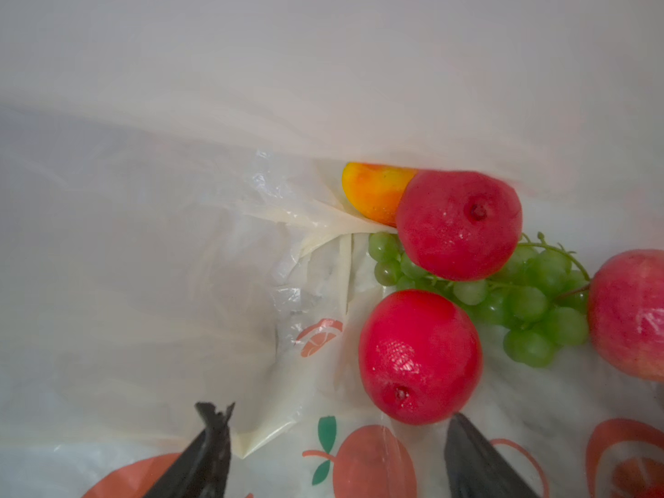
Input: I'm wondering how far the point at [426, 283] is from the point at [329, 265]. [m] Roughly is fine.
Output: Approximately 0.07 metres.
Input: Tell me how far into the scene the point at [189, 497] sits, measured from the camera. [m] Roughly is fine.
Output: Approximately 0.07 metres.
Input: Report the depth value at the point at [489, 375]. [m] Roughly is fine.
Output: Approximately 0.18 metres.
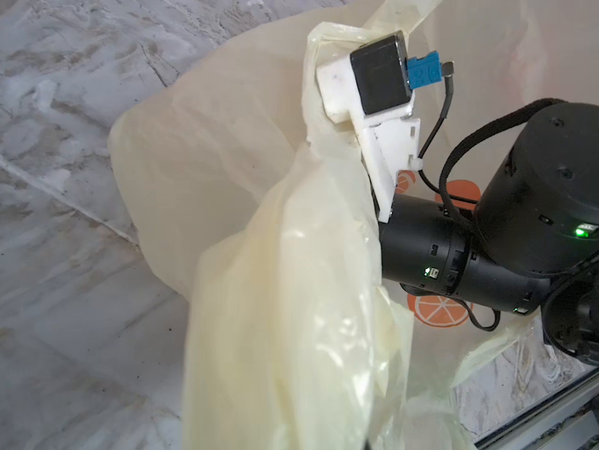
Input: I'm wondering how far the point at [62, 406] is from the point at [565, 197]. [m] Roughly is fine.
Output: Approximately 0.29 metres.
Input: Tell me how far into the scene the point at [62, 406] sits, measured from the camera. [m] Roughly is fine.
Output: Approximately 0.21 metres.
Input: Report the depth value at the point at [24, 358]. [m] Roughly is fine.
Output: Approximately 0.21 metres.
